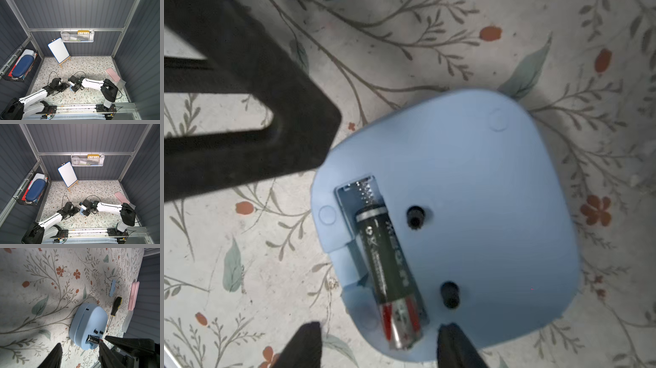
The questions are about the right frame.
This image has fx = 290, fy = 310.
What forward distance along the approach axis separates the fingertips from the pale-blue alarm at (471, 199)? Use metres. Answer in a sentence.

The approach-axis offset between the TCP and the pale-blue alarm at (471, 199) is 0.02 m.

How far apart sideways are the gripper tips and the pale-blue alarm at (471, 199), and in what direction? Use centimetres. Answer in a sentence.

Seen from the wrist camera, the pale-blue alarm at (471, 199) is offset from the fingertips by 3 cm to the right.

